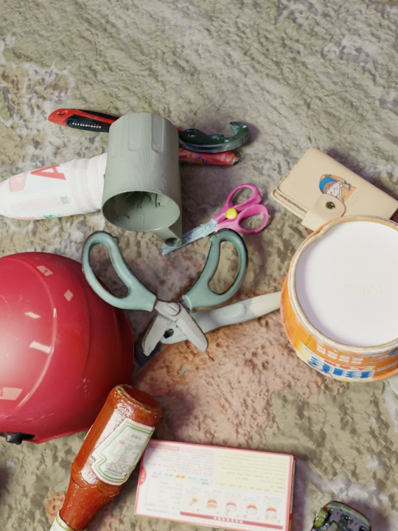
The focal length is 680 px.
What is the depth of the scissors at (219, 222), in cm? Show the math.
Edges: (162, 245), (269, 220)
Actual size across the line of sight ~ 12.5 cm
Size in pixels = sqrt((269 - 162)**2 + (245 - 220)**2) = 110 px
Depth = focal length * actual size / size in pixels = 680 * 12.5 / 110 = 77.3 cm
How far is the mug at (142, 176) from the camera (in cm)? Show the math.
Edges: (138, 112), (142, 231)
Actual size across the line of sight ~ 13.2 cm
Size in pixels = sqrt((142 - 138)**2 + (231 - 112)**2) = 119 px
Depth = focal length * actual size / size in pixels = 680 * 13.2 / 119 = 75.4 cm
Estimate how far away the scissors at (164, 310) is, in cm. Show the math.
Edges: (82, 270), (247, 270)
Actual size across the line of sight ~ 17.2 cm
Size in pixels = 247 - 82 = 165 px
Depth = focal length * actual size / size in pixels = 680 * 17.2 / 165 = 70.9 cm
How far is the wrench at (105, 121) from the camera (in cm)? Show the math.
Edges: (49, 121), (250, 136)
Actual size across the line of sight ~ 24.8 cm
Size in pixels = sqrt((250 - 49)**2 + (136 - 121)**2) = 202 px
Depth = focal length * actual size / size in pixels = 680 * 24.8 / 202 = 83.5 cm
